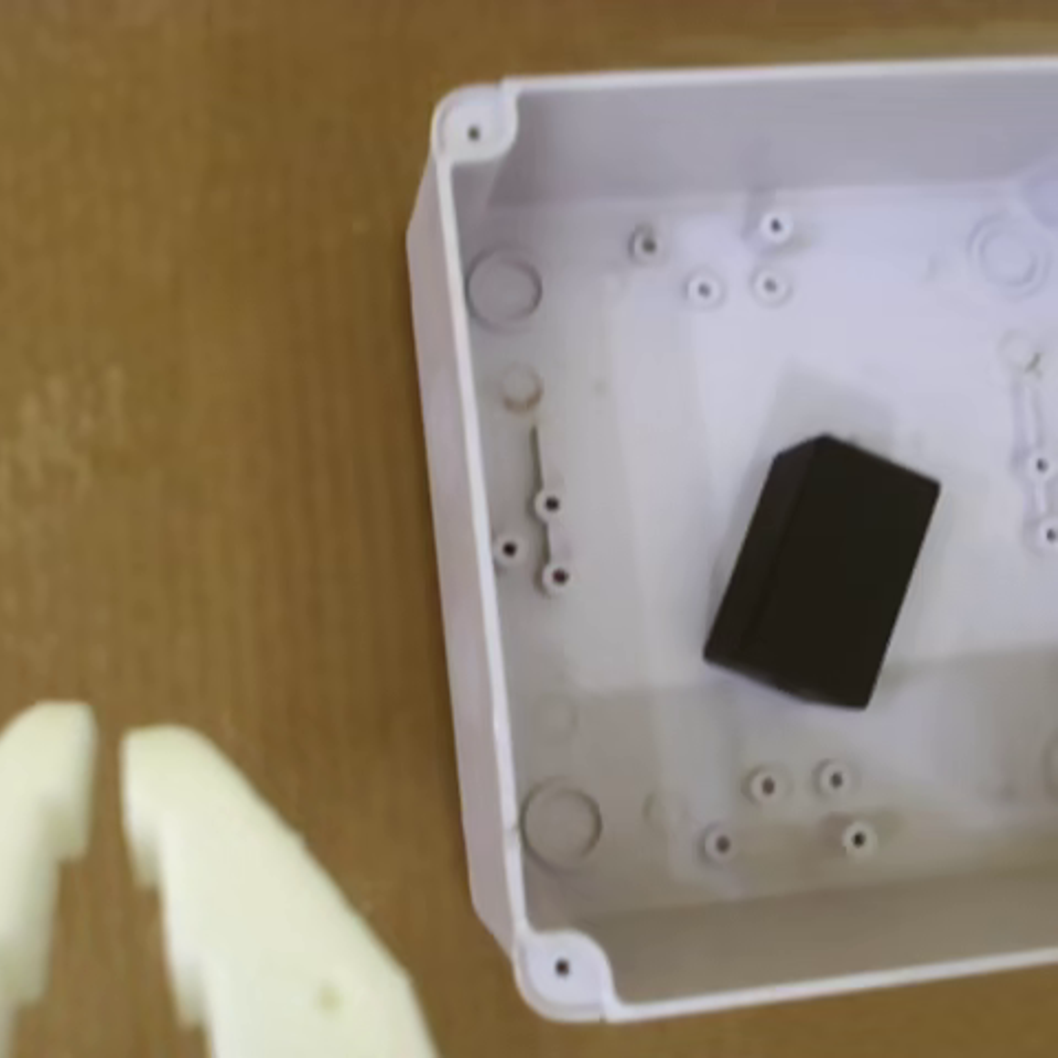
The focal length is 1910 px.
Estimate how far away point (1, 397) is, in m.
0.296
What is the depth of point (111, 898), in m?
0.287
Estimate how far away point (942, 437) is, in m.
0.299
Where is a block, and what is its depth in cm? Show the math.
Pixel: (823, 571)
Endpoints: (781, 690), (865, 450)
Size in pixels = sqrt((865 - 781)**2 + (690 - 450)**2) = 254 px
Actual size ~ 3.7 cm
Depth = focal length * actual size / size in pixels = 1910 * 3.7 / 254 = 27.8 cm
